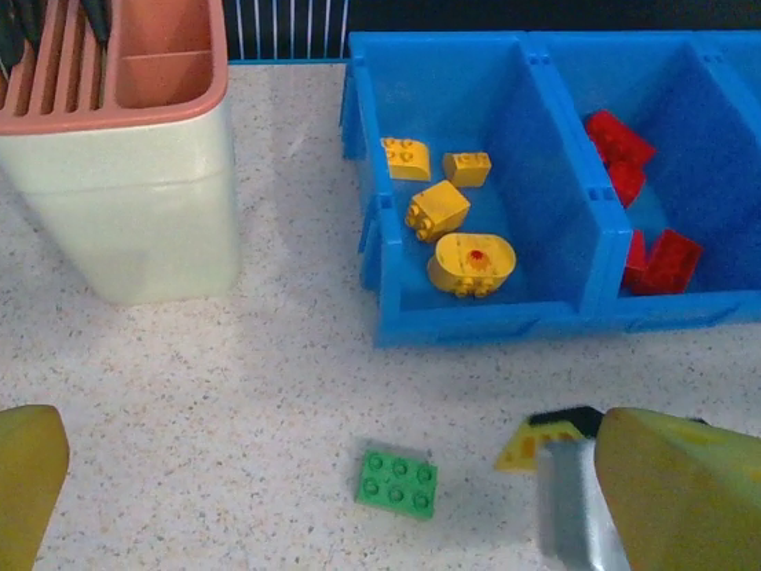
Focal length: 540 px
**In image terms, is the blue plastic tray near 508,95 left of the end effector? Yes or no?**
No

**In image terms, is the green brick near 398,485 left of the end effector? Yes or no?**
No

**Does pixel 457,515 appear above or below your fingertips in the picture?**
Below

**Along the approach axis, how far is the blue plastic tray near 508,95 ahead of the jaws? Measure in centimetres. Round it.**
Approximately 40 centimetres

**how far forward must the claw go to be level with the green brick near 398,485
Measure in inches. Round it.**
Approximately 7 inches

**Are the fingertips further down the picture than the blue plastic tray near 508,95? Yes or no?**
Yes

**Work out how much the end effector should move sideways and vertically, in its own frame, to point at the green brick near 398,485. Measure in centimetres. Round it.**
Right by 5 centimetres; down by 22 centimetres

